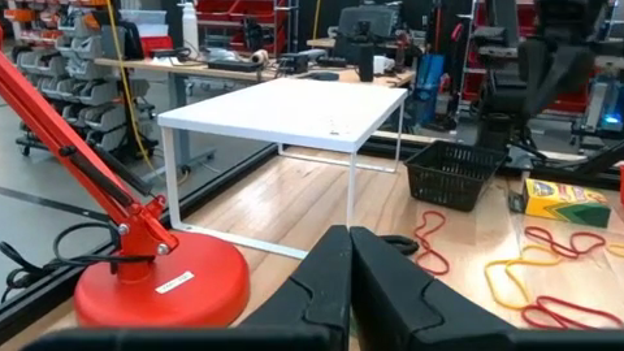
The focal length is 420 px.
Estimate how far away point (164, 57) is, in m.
2.466
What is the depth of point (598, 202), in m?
0.544
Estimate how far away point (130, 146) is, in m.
2.878
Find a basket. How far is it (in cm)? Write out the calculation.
Position in the image: (440, 183)
Opposite edges: (407, 168), (487, 181)
Apparent span = sqrt((487 - 407)**2 + (181 - 168)**2) = 81 px
Actual span ~ 10.6 cm
Distance = focal length * actual span / apparent span = 420 * 10.6 / 81 = 55.0 cm
